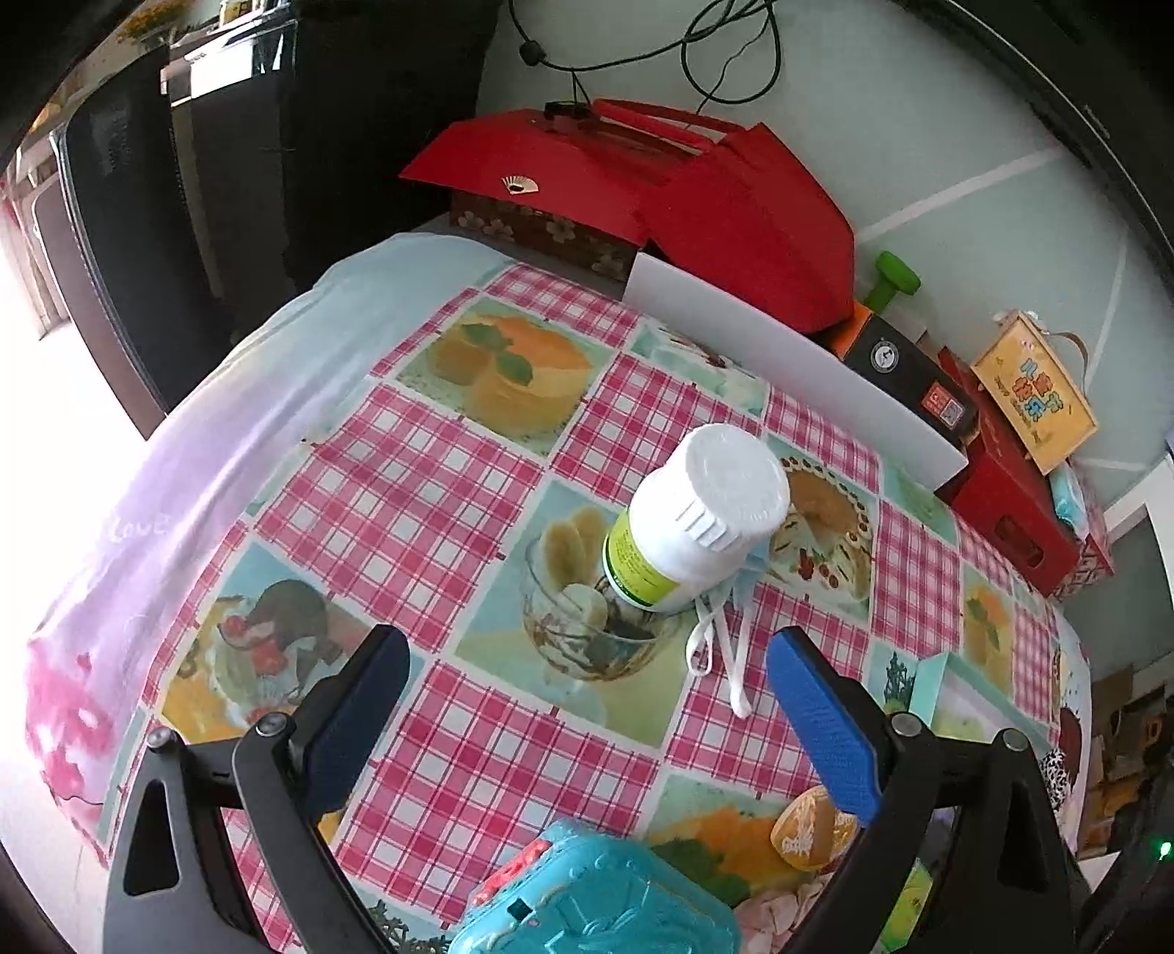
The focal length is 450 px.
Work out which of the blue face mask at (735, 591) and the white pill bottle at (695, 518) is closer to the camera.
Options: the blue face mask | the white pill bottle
the white pill bottle
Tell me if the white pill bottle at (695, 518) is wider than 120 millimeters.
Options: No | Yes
No
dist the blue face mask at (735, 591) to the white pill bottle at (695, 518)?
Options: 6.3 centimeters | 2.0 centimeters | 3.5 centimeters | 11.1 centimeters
11.1 centimeters
